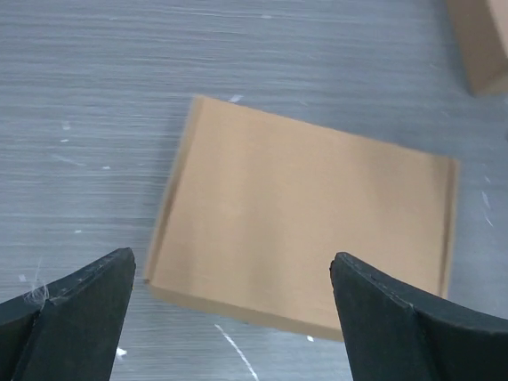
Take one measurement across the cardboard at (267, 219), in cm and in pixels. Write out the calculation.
Actual size ≈ 26.2 cm
Edges: (166, 194), (449, 266)
Size in pixels = sqrt((449 - 166)^2 + (266 - 194)^2) = 292 px
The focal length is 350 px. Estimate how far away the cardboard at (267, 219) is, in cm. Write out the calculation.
Distance = focal length * actual size / size in pixels = 350 * 26.2 / 292 = 31.4 cm
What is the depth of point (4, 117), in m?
0.375
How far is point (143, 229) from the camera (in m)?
0.361
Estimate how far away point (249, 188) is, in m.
0.313
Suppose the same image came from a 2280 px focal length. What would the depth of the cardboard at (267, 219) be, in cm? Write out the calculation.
Distance = focal length * actual size / size in pixels = 2280 * 26.2 / 292 = 204.6 cm
